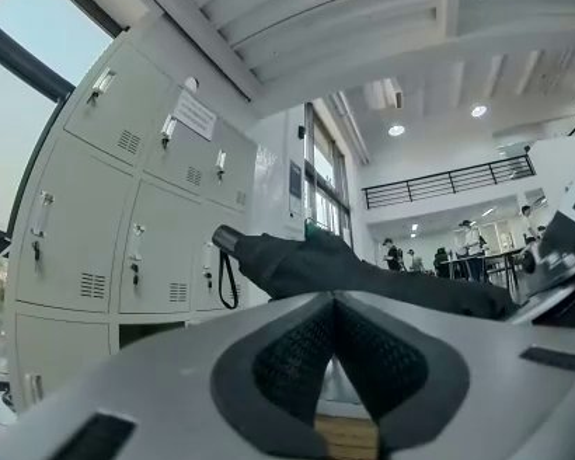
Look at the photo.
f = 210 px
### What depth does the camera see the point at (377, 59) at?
47.0 inches

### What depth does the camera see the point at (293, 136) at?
105.5 inches

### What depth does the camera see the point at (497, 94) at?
123.5 inches

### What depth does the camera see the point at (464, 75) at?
117.1 inches

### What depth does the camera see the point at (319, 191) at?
158.9 inches

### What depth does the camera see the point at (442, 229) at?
210.5 inches

